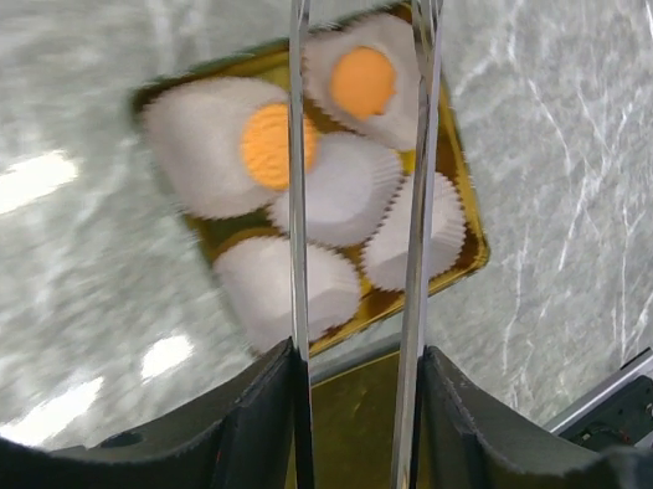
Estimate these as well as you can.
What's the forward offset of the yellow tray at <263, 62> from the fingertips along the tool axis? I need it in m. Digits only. 0.198
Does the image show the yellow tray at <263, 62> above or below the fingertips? above
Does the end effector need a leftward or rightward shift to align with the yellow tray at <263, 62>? left
